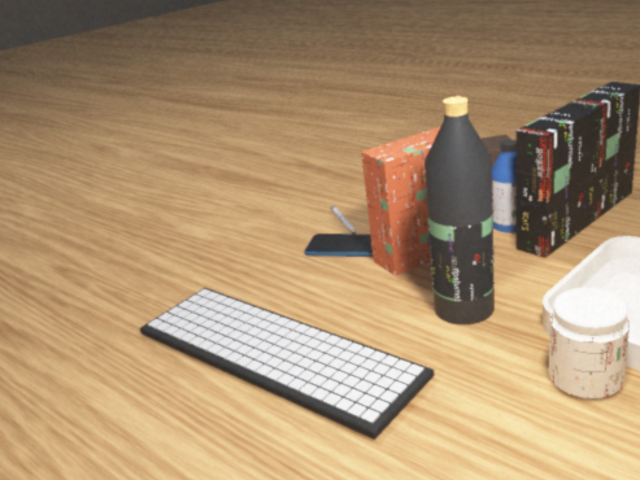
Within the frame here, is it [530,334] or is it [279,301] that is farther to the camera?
[279,301]

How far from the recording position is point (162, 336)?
98.6cm

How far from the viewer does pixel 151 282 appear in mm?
1171

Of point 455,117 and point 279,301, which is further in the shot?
point 279,301

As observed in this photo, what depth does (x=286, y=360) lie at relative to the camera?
2.929 feet

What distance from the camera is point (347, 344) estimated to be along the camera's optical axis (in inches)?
35.39

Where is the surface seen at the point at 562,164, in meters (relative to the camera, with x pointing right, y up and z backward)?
(0.378, 0.119, -1.016)

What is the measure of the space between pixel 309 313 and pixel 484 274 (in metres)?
0.274

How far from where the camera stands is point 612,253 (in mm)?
1014

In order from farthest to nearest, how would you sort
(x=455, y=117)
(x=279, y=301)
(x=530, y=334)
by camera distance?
(x=279, y=301) → (x=530, y=334) → (x=455, y=117)

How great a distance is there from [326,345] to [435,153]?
29.4 centimetres

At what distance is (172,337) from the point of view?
38.58 inches

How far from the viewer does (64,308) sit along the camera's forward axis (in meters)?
1.131

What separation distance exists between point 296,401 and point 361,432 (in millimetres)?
100

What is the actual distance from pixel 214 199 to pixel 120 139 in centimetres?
64.5

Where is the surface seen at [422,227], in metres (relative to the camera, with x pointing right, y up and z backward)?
(0.165, 0.020, -1.067)

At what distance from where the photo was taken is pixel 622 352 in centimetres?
73.4
